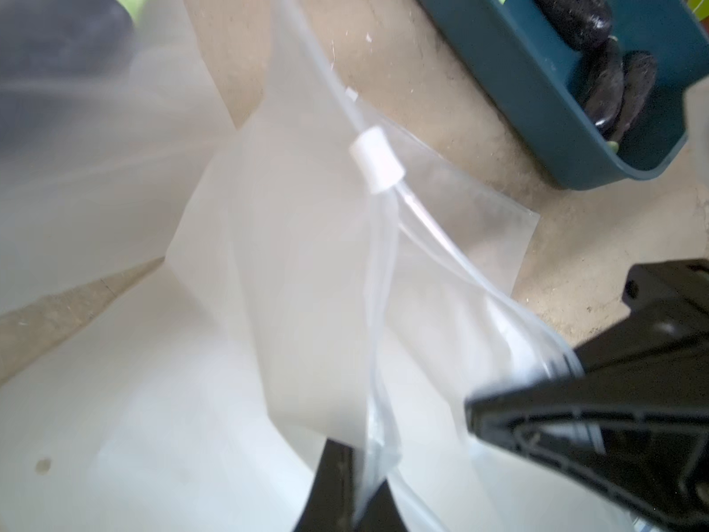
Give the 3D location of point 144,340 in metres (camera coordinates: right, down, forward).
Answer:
(-0.147, 0.049, 0.209)

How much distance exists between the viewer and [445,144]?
1.001ft

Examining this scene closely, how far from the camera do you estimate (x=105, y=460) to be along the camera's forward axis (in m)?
0.193

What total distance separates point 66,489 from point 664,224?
2.070 ft

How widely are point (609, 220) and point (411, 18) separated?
315 mm

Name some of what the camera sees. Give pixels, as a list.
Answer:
- zip-top bag (312, 285)

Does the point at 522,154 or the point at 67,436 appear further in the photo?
the point at 522,154

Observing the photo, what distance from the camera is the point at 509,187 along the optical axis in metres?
0.320

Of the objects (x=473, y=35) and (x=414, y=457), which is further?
(x=473, y=35)

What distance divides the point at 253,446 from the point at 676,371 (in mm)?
231

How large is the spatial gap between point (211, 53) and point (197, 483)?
1.031 ft

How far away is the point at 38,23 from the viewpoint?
20.0 centimetres

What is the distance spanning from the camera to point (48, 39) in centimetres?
20.3

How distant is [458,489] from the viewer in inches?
10.08

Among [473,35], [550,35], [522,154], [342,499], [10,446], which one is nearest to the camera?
[342,499]

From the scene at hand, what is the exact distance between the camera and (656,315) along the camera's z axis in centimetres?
10.4

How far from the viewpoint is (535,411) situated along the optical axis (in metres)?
0.101

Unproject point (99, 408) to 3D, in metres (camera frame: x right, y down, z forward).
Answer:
(-0.169, 0.088, 0.197)
